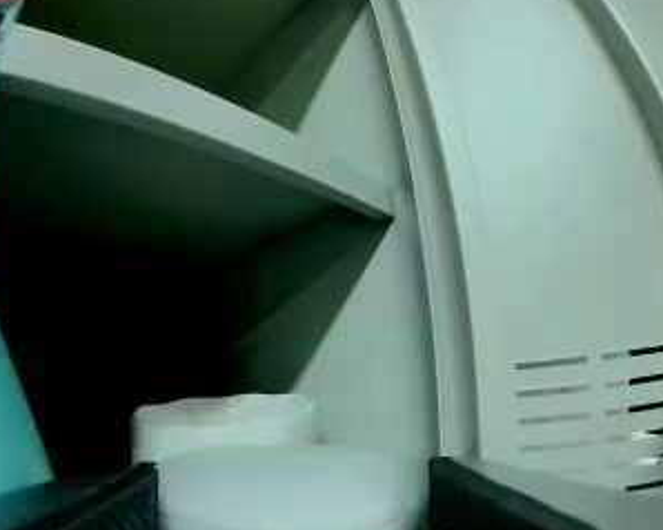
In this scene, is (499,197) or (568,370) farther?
(499,197)

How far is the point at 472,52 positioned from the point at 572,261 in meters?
0.12

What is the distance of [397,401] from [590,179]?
0.15m

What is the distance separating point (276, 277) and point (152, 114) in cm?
18.1

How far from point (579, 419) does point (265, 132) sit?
174 mm

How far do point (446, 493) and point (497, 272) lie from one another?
0.309ft

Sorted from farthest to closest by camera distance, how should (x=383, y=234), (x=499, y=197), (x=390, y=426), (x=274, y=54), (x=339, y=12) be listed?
(x=274, y=54) > (x=339, y=12) > (x=383, y=234) > (x=390, y=426) > (x=499, y=197)

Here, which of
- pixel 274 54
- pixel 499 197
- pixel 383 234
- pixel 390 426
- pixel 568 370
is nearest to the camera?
pixel 568 370

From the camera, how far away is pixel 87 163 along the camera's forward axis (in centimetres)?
11.6

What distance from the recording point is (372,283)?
0.21m

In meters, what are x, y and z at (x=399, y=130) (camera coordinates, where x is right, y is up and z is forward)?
(0.044, 0.086, 0.211)

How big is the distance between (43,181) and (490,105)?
0.21m

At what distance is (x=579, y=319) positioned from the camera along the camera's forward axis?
0.12 meters

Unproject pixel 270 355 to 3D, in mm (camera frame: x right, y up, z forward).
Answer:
(-49, -73, 260)

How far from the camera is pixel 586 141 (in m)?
0.13

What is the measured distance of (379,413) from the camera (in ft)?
0.62

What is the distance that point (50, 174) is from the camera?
0.383 ft

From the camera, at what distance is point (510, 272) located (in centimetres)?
13.4

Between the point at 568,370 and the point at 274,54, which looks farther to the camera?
the point at 274,54

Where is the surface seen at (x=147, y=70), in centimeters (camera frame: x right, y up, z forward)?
(-6.0, 6.8, 9.8)

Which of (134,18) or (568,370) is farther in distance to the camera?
(134,18)

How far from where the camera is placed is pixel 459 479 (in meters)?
0.07

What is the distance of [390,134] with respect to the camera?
0.22m
